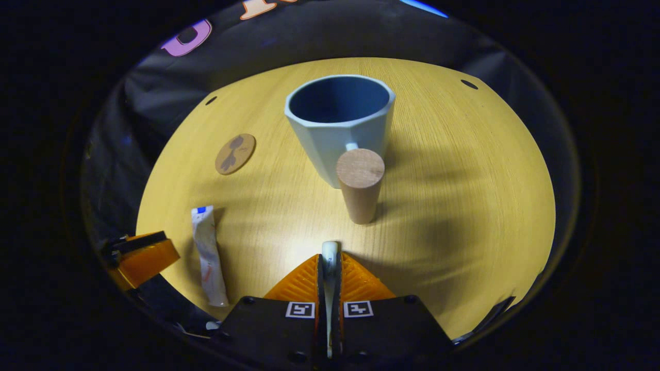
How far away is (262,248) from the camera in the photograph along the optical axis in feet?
0.502

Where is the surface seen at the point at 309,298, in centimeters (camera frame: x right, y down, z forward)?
(-1.2, 6.9, 7.4)

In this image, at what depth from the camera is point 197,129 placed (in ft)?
1.039

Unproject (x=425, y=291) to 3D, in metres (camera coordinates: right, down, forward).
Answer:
(0.086, 0.102, 0.103)

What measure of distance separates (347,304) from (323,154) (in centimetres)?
10.3

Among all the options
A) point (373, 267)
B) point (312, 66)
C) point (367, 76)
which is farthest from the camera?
point (312, 66)

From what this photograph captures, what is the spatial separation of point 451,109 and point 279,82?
37.9 cm

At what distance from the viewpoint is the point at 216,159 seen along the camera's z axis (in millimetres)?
229

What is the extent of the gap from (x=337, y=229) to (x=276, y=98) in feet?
0.995

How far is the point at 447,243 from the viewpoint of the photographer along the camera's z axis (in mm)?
116

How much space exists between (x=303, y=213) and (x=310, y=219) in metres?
0.010

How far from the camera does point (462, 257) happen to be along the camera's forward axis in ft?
0.348

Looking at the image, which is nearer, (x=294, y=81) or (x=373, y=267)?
(x=373, y=267)

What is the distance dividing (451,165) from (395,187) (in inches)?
3.03

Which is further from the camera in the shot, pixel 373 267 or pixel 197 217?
pixel 197 217

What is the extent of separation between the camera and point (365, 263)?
128 millimetres

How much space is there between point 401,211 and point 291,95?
0.143 metres

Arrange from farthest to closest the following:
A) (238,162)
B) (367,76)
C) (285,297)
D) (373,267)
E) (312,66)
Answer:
(312,66) > (367,76) > (238,162) > (373,267) > (285,297)

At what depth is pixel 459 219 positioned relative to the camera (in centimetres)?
12.2

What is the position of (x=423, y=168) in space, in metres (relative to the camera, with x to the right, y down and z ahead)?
(0.097, -0.026, 0.152)

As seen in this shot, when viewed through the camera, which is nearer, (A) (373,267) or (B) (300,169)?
(A) (373,267)

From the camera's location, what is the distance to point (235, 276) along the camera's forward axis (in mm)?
143

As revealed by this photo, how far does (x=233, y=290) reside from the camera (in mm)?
135
